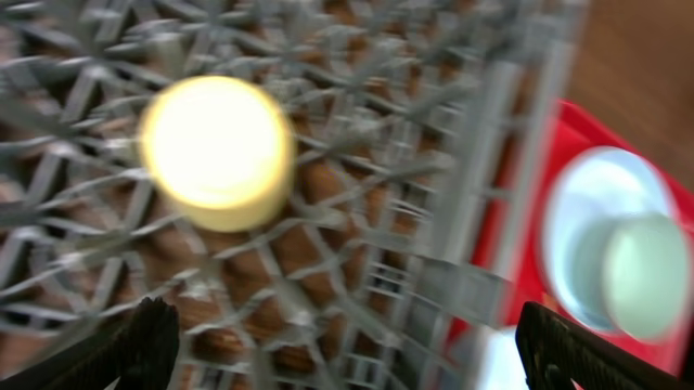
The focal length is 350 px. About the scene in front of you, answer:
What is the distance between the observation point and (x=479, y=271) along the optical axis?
220mm

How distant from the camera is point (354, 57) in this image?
275mm

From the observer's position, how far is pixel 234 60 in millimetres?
241

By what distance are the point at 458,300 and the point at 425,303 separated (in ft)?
0.108

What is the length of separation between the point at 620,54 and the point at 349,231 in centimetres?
37.6

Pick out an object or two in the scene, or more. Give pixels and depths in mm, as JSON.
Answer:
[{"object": "yellow cup", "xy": [218, 153], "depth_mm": 142}]

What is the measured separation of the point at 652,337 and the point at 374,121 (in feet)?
1.087

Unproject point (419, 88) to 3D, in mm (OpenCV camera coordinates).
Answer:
(60, -91, 296)

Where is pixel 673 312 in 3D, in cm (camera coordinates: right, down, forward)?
(32.0, 11.5, 34.2)

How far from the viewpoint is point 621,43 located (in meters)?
0.393

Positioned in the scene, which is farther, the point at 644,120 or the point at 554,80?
the point at 644,120

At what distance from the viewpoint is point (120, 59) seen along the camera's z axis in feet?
0.721

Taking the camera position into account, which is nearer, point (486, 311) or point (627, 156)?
point (486, 311)

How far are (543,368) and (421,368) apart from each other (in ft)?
0.548

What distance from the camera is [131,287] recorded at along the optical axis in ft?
0.744

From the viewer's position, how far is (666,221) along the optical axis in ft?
1.126

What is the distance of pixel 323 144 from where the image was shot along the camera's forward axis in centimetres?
26.8

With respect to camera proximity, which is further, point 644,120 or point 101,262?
point 644,120
